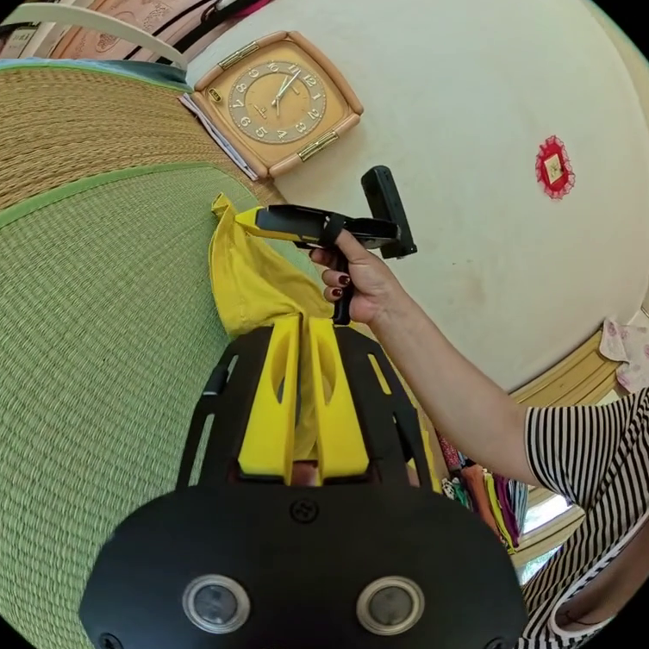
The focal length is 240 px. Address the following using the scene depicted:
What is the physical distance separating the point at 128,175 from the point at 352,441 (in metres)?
0.378

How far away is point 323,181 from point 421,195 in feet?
1.274

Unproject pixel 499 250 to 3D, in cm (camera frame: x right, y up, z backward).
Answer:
(85.1, 35.5, -97.9)

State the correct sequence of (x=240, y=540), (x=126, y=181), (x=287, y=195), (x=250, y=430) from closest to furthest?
(x=240, y=540) → (x=250, y=430) → (x=126, y=181) → (x=287, y=195)

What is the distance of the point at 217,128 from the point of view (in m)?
0.553

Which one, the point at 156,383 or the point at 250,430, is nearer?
the point at 250,430

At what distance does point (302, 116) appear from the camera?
0.627 m

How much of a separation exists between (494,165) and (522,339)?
1.129 m

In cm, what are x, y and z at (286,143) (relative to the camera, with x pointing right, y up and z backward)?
(-11.2, 59.2, -66.1)

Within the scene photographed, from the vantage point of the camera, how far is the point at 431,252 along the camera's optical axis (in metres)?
1.005

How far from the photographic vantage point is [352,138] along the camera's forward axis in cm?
72.3

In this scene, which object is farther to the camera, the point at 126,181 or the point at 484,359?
the point at 484,359

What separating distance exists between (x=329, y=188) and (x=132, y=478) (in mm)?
971

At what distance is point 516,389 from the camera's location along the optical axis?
169.3 cm

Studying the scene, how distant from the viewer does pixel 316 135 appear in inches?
26.04

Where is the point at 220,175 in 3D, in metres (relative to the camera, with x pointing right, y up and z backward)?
(-0.235, 0.348, -0.468)

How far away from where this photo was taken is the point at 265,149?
2.151 feet

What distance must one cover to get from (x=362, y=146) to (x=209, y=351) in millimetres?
884

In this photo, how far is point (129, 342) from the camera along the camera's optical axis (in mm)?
157

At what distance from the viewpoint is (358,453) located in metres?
0.065

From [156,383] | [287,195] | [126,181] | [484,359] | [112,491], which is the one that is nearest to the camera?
[112,491]

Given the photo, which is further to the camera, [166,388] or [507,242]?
[507,242]

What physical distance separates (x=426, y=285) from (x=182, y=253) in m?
1.079
